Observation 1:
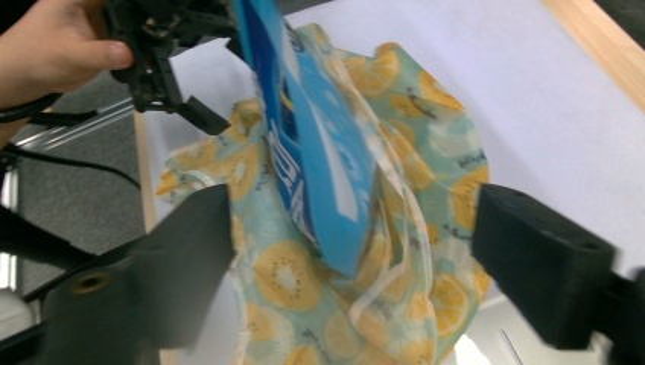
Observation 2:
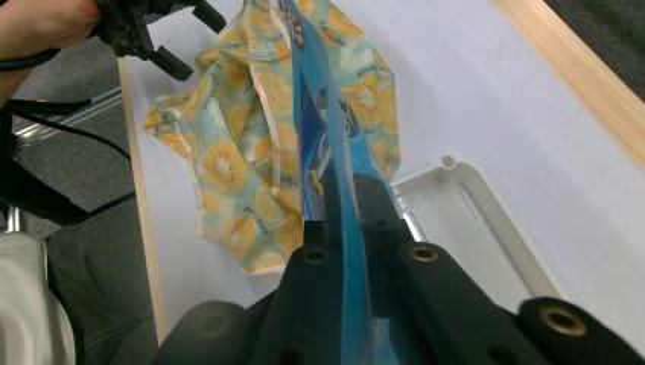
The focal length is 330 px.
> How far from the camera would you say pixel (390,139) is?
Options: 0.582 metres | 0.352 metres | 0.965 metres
0.352 metres
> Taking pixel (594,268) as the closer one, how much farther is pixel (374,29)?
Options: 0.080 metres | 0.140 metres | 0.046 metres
0.140 metres
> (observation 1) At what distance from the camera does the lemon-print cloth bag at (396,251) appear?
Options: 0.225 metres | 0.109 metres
0.225 metres
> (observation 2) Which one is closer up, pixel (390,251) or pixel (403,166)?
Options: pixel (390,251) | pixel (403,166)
pixel (390,251)
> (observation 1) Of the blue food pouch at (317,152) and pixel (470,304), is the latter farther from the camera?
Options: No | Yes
Yes
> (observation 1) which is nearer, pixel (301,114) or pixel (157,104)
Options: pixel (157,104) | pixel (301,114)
pixel (301,114)
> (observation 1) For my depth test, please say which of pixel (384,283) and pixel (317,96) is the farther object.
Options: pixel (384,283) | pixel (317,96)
pixel (384,283)
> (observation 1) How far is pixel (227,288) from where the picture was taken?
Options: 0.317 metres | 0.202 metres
0.317 metres
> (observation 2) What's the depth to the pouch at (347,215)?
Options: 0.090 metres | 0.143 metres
0.090 metres
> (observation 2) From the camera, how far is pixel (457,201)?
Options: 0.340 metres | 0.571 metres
0.340 metres
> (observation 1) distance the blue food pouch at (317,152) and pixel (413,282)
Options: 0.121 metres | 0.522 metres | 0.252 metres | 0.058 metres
0.121 metres
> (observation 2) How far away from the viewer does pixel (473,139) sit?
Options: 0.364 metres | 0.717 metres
0.364 metres
